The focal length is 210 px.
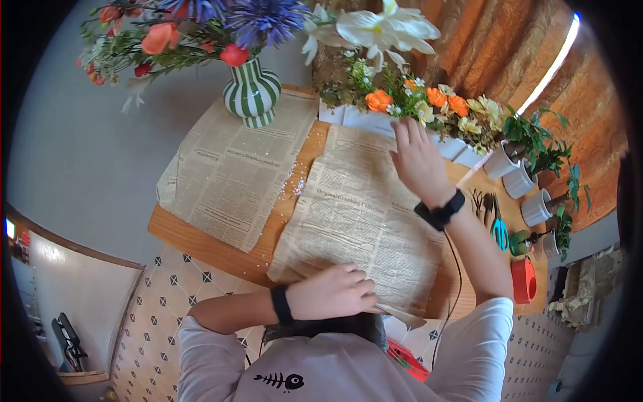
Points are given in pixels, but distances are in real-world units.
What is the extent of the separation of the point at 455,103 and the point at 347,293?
484 millimetres

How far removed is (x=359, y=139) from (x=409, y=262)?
325mm

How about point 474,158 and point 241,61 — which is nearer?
point 241,61

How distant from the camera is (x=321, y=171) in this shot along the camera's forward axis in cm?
45.5

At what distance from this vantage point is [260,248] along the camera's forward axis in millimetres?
407

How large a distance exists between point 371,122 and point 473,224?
13.93 inches

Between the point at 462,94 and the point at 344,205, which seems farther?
the point at 462,94

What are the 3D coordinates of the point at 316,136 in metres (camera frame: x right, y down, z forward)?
(-0.014, -0.174, 0.523)

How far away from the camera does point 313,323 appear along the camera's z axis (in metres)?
0.479

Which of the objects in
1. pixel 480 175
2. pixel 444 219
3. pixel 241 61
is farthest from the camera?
pixel 480 175

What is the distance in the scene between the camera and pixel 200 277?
108.5cm

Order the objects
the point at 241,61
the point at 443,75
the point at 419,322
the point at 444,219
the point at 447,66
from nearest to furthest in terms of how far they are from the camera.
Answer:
the point at 241,61 < the point at 444,219 < the point at 419,322 < the point at 447,66 < the point at 443,75

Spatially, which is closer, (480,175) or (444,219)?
(444,219)

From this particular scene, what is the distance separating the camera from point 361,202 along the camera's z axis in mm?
452

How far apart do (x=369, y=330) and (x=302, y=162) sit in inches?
19.08

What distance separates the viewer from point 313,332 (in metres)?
0.477

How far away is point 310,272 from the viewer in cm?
40.1

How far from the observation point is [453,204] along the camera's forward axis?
0.275 metres

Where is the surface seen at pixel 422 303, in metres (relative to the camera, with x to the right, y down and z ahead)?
(0.221, 0.222, 0.369)

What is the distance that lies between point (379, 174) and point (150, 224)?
0.630 metres

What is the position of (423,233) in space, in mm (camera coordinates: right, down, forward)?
(233, 71, 428)

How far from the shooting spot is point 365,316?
0.491m

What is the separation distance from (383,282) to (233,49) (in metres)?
0.463
